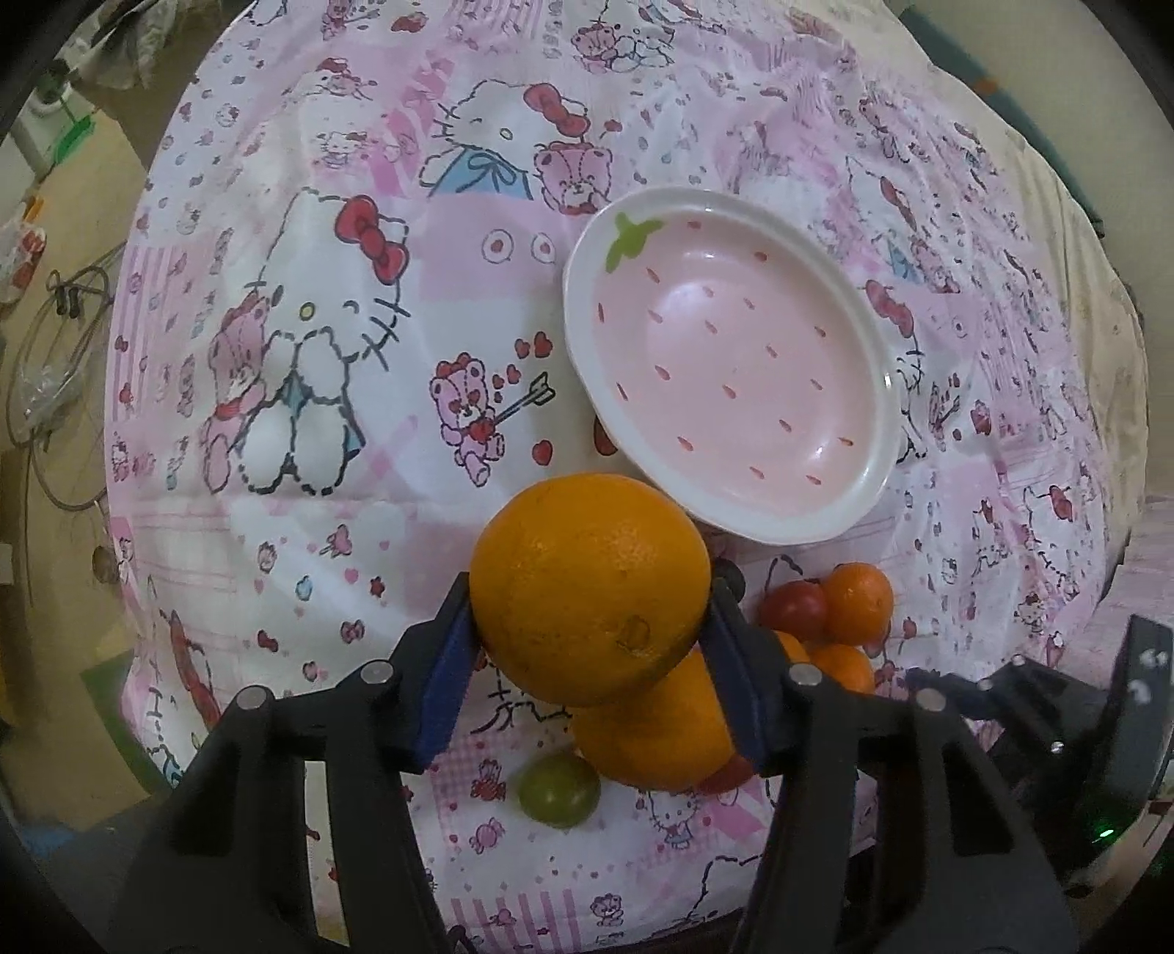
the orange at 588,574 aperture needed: 5 cm
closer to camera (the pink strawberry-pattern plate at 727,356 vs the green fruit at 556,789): The green fruit
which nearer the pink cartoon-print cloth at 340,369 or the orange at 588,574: The orange
